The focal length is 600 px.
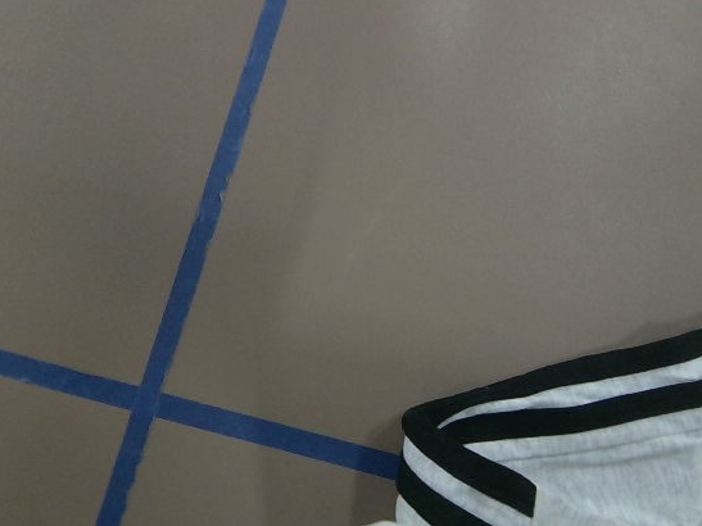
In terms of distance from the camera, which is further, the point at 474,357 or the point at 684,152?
the point at 684,152

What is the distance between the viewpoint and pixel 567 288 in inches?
10.60

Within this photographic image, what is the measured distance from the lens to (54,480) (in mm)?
233

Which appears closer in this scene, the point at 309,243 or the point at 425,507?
the point at 425,507

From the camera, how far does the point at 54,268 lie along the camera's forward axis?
0.815ft

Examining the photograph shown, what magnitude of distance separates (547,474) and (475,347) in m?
0.059

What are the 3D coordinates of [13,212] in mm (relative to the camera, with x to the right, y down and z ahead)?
(-144, -22, 251)

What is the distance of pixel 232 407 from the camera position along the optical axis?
0.245m

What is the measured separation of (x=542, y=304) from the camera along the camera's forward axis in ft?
0.874

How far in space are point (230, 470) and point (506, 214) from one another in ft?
0.532

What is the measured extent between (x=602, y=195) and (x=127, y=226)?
0.704ft

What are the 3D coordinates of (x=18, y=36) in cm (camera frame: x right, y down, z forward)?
(-15.2, -10.3, 26.6)

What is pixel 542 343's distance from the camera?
0.864 ft

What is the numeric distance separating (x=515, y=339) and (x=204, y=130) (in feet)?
0.544

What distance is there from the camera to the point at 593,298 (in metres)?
0.270

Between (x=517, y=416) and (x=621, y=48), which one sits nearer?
(x=517, y=416)

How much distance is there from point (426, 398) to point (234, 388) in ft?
0.265

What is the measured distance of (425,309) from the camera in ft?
0.855

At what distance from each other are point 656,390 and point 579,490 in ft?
0.180

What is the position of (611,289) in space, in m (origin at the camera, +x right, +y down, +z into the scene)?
(0.117, 0.012, 0.271)

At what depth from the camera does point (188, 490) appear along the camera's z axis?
0.778ft
